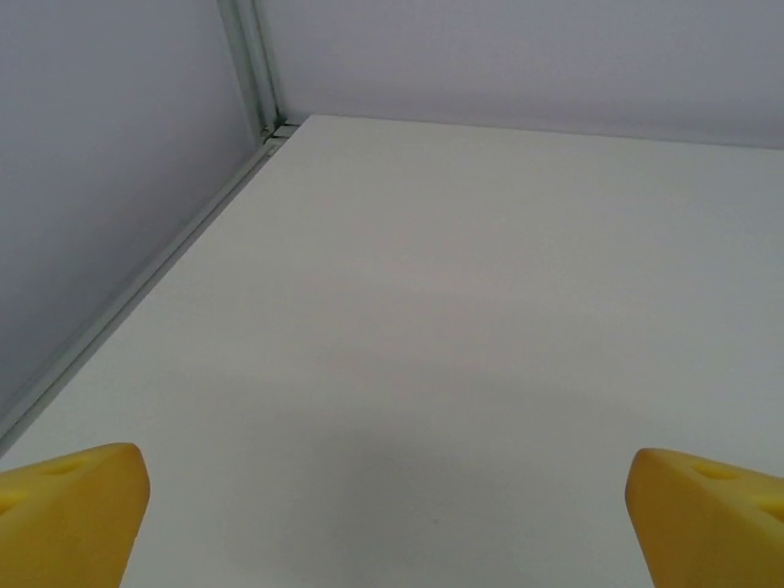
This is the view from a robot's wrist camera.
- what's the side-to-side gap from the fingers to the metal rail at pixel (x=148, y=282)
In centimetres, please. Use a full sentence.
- The left/right gap between the gripper fingers and the metal rail at pixel (x=148, y=282) measures 19.1 centimetres to the left.
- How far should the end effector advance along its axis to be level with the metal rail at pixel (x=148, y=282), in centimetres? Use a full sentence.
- In the gripper's forward direction, the gap from the tips to the metal rail at pixel (x=148, y=282) measures 26.4 centimetres.
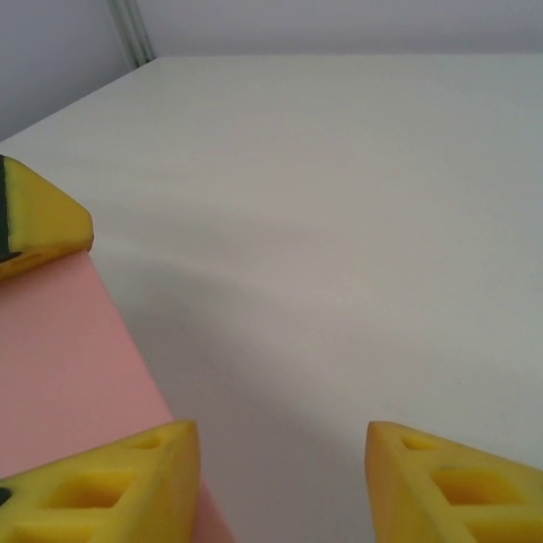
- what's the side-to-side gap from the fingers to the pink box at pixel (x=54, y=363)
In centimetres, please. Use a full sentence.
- The left/right gap between the gripper fingers and the pink box measures 7.0 centimetres to the left.
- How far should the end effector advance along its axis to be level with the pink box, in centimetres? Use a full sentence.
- In the gripper's forward direction, the gap from the tips to the pink box measures 3.8 centimetres.
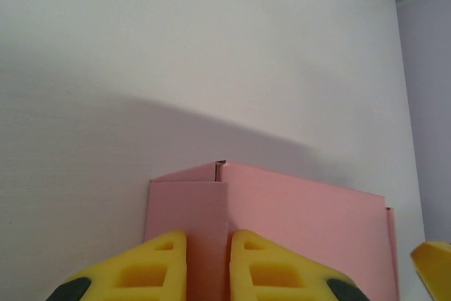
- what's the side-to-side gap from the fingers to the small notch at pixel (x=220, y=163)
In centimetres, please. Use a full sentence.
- The left/right gap between the gripper fingers and the small notch at pixel (x=220, y=163) measures 0.2 centimetres to the right.
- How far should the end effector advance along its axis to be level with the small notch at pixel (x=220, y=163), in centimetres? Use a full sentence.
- In the gripper's forward direction, the gap from the tips to the small notch at pixel (x=220, y=163) measures 1.0 centimetres.
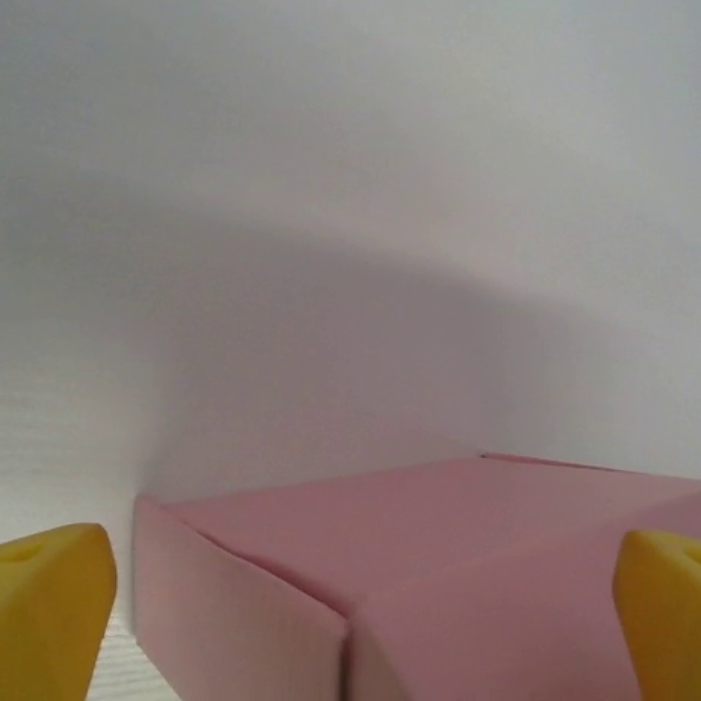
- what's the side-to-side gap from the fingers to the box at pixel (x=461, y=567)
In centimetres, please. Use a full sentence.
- The left/right gap between the gripper fingers and the box at pixel (x=461, y=567) measures 1.7 centimetres to the right.
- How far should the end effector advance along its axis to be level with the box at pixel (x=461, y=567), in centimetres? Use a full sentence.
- In the gripper's forward direction, the gap from the tips to the box at pixel (x=461, y=567) measures 1.7 centimetres.
